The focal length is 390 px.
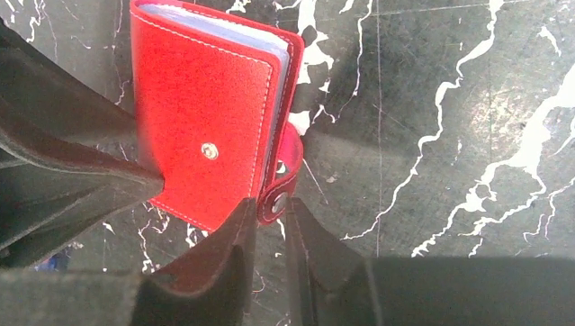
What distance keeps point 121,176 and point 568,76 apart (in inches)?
6.97

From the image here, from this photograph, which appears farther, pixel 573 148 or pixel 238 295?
pixel 573 148

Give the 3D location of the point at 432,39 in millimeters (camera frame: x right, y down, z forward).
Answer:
(54, -47, 147)

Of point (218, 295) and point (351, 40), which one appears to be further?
point (351, 40)

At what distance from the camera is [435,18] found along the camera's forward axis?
143mm

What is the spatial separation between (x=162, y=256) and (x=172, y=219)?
0.135 ft

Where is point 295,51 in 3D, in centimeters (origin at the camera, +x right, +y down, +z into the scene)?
(0.3, -4.4, 15.3)

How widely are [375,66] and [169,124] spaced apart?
93 millimetres

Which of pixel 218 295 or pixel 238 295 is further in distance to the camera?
pixel 238 295

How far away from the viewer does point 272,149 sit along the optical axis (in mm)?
165

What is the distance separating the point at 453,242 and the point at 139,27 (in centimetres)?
17.0

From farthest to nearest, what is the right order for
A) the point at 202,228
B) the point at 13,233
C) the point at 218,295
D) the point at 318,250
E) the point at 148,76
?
the point at 202,228 > the point at 148,76 > the point at 13,233 > the point at 318,250 > the point at 218,295

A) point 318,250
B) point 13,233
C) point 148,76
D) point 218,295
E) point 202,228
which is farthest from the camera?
point 202,228

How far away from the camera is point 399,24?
0.486ft

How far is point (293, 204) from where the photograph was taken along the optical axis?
0.134m

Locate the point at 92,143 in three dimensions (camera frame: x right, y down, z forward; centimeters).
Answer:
(-10.6, -1.1, 20.8)

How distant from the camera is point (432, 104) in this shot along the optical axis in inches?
6.26

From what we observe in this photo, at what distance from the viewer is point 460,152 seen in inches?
6.52

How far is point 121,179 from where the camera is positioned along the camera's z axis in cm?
16.8

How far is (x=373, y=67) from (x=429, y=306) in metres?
0.139

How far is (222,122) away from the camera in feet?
0.530

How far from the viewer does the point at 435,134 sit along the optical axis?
6.49 inches

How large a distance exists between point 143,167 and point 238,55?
0.308 feet
